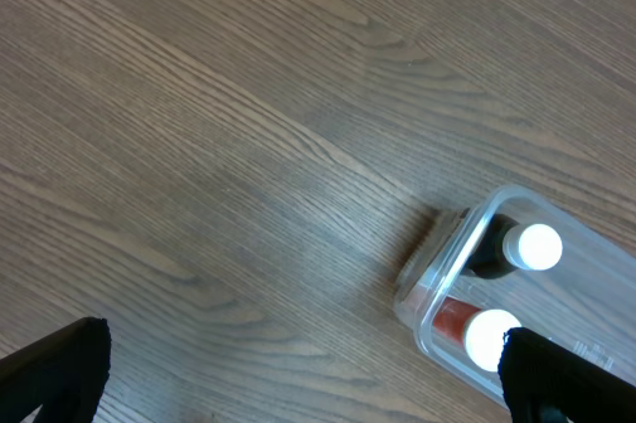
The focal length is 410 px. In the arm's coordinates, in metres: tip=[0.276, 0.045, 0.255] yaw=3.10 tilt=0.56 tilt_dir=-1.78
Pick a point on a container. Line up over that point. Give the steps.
Container: at (600, 304)
Where the gripper would land: (270, 265)
Gap right in the picture ≈ 0.309 m
Gap up in the picture ≈ -0.035 m
Picture right, in the arm's axes = (cos(yaw), sin(yaw)) = (cos(3.10), sin(3.10)) = (-0.999, 0.042)
Picture up, in the arm's axes = (-sin(yaw), cos(yaw)) = (-0.042, -0.999)
Move = gap right × picture right + gap up × picture up = 0.309 × (-0.999, 0.042) + (-0.035) × (-0.042, -0.999) = (-0.307, 0.048) m
Target = tip + move = (0.276, 0.045) + (-0.307, 0.048) = (-0.031, 0.093) m
Distance to move = √((-0.307)² + 0.048²) = 0.311 m
Lined up already (within 0.02 m)? 0.311 ≥ 0.02, so no
